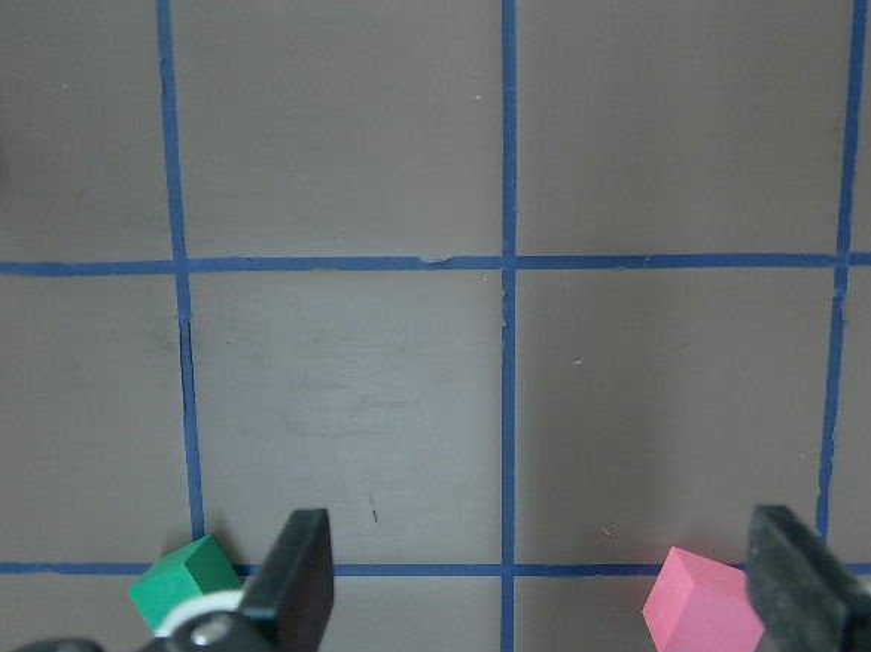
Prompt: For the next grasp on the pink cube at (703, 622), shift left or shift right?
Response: right

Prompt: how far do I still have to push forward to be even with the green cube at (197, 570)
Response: approximately 11.8 inches

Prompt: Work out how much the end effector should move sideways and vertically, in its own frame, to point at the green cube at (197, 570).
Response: 8.9 inches left, then 7.2 inches down

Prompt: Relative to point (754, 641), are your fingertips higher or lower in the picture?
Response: higher

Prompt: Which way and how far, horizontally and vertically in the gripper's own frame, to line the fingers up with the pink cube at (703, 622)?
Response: 5.0 inches right, then 8.1 inches down

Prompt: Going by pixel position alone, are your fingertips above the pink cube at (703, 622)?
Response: yes

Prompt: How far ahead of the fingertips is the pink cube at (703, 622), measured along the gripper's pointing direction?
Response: approximately 11.0 inches

